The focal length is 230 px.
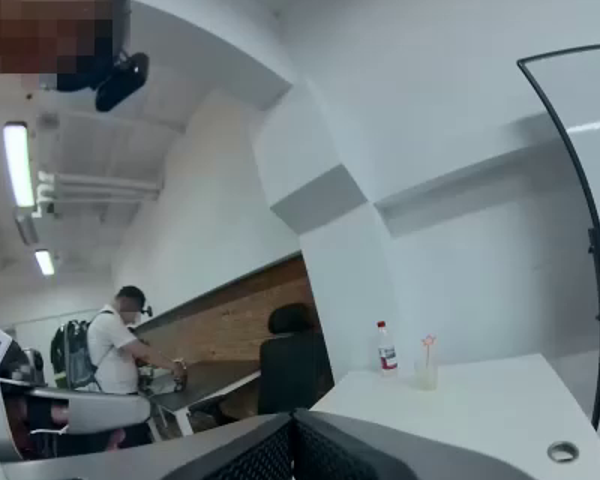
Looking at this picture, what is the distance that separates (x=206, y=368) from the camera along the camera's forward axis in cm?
163.0

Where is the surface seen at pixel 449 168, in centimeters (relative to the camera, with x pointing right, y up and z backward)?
(55.6, 29.1, -79.2)

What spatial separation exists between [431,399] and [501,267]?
62.9 cm

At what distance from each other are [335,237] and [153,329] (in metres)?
3.082

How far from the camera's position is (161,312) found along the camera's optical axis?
2264mm

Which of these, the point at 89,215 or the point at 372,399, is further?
the point at 89,215

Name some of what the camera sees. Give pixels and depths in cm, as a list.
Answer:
- star stick (428, 344): 53.7 cm

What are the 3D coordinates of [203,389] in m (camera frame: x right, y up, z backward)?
(-0.594, -0.876, -1.102)

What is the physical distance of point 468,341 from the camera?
78.9 centimetres

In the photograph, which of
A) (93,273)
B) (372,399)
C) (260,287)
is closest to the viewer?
(372,399)

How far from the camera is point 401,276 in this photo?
38.21 inches

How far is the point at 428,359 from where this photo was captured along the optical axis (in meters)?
0.565

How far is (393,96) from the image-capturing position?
936 millimetres

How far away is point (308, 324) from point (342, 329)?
0.310 metres

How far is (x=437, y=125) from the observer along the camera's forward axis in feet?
2.717

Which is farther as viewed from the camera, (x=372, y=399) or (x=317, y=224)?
(x=317, y=224)

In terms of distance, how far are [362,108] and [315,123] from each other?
263 millimetres

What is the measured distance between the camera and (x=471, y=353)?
77.1 centimetres
